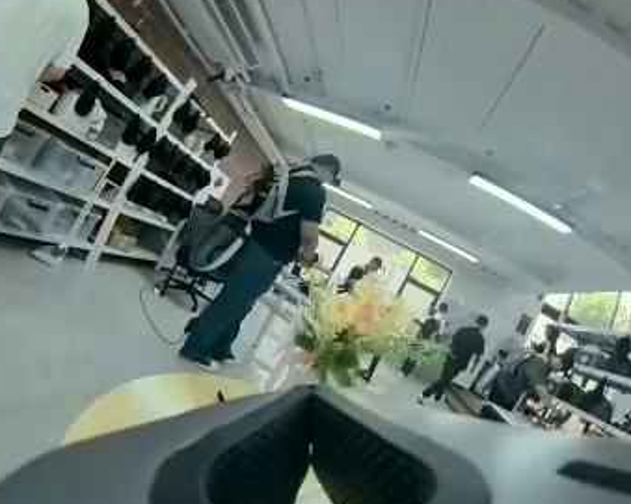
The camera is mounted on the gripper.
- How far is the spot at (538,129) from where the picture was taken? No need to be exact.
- Looks like 73 in.
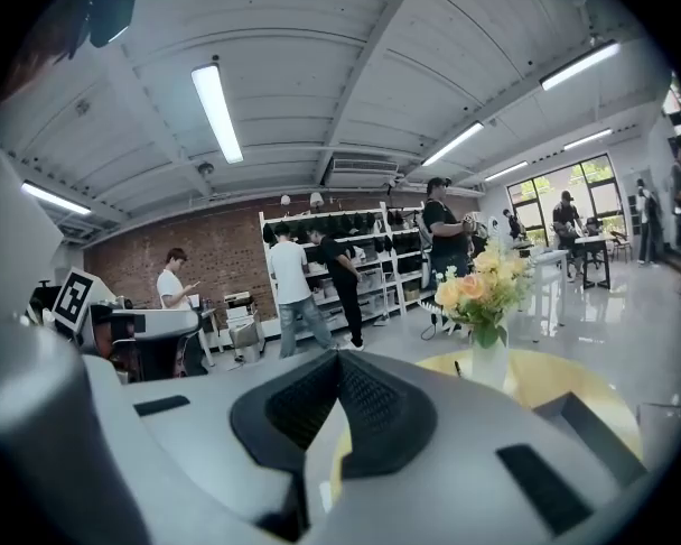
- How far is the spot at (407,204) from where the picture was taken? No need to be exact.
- Looks like 138 in.
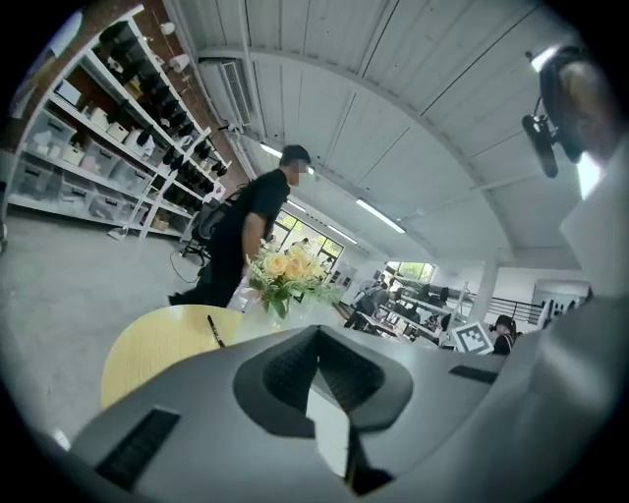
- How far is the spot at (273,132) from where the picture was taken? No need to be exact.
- Looks like 95 in.
